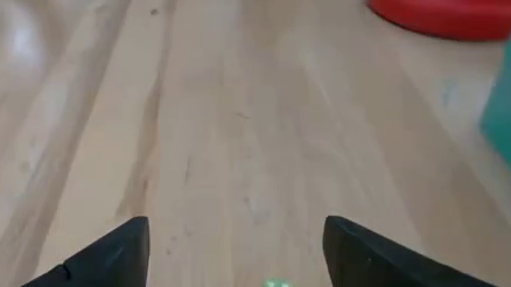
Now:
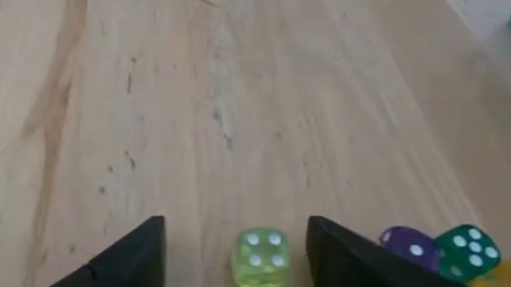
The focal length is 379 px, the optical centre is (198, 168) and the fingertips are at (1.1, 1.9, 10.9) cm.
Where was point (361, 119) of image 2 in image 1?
[352, 202]
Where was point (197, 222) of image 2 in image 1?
[231, 275]
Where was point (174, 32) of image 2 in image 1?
[218, 139]
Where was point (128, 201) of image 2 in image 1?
[186, 260]
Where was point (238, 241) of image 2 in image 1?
out of view
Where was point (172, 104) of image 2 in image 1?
[215, 192]
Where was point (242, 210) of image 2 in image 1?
[263, 266]
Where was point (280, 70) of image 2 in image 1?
[294, 165]
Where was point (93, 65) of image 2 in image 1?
[162, 165]
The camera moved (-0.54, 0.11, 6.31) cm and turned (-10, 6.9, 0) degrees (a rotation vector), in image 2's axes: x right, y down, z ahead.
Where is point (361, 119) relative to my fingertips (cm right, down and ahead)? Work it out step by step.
Same point in image 1: (352, 202)
Lens distortion: small
Corrected for the turn = (352, 202) rotated by (10, -6.9, 0) degrees = (301, 136)
Parallax in x = 301 - 361 = -60 px
Pixels from centre = 301 - 198 = 103 px
Depth = (focal length * move right - pixels from centre * move ahead) / parallax = (379 * (-0.54) - 103 * 6.31) / (-60) = (-204.66 - 649.93) / (-60) = -854.59 / (-60) = 14.2 cm
Right of the camera = (x - centre x) * depth / focal length = (361 - 198) * 14.2 / 379 = 6.1 cm
Down from the camera = (y - centre y) * depth / focal length = (119 - 168) * 14.2 / 379 = -1.8 cm
From the fingertips = (right, down, depth) - fingertips = (6.1, -1.8, 14.2) - (1.1, 1.9, 10.9) = (5.0, -3.7, 3.3) cm
Between the fingers? no
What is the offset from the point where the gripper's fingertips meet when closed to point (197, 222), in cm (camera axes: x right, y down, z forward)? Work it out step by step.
Same point in image 1: (231, 275)
Lens distortion: small
Corrected for the turn = (231, 275) rotated by (10, -6.9, 0) degrees = (185, 206)
Parallax in y = 206 - 222 = -16 px
Pixels from centre = 206 - 168 = 38 px
Depth = (focal length * move down - pixels from centre * move ahead) / parallax = (379 * 0.11 - 38 * 6.31) / (-16) = (41.69 - 239.78) / (-16) = -198.09 / (-16) = 12.4 cm
Right of the camera = (x - centre x) * depth / focal length = (197 - 198) * 12.4 / 379 = 0.0 cm
Down from the camera = (y - centre y) * depth / focal length = (222 - 168) * 12.4 / 379 = 1.8 cm
From the fingertips = (right, down, depth) - fingertips = (0.0, 1.8, 12.4) - (1.1, 1.9, 10.9) = (-1.1, -0.1, 1.5) cm
Between the fingers? maybe
